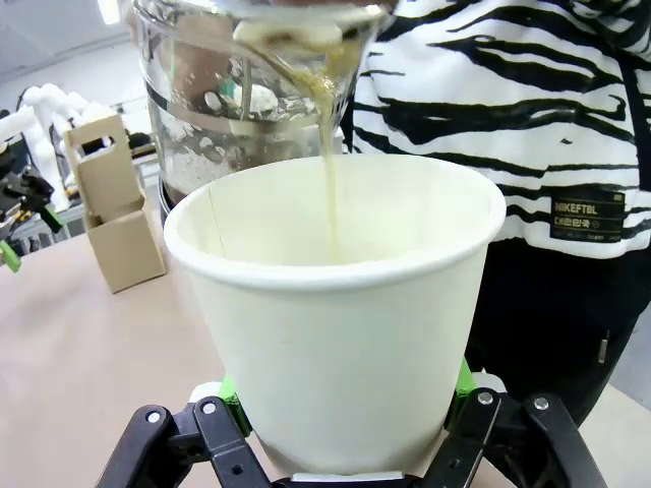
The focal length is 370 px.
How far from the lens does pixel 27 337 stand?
349 mm

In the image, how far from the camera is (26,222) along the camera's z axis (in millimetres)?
1643

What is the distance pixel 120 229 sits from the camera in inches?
16.28

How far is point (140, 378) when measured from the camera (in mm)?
280

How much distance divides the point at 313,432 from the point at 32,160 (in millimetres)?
2301

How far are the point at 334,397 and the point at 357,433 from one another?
0.016 metres

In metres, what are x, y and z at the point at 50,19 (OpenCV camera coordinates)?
(-3.539, -2.987, 3.049)

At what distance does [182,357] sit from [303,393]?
0.266m

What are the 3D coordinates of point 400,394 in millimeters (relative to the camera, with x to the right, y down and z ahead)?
(16, 32, 76)

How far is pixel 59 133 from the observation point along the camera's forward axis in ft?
6.965

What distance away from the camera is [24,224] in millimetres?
1598

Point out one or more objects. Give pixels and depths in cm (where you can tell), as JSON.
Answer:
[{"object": "white paper cup", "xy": [342, 336], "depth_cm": 6.5}, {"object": "drink", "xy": [332, 193]}]

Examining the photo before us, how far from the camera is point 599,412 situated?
981mm

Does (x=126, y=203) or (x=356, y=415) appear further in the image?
(x=126, y=203)

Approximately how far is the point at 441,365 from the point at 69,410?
1.035 ft

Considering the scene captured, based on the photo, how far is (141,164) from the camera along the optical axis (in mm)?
1712

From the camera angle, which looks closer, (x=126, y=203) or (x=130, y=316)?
(x=130, y=316)

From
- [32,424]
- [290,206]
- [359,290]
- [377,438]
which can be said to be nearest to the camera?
[359,290]
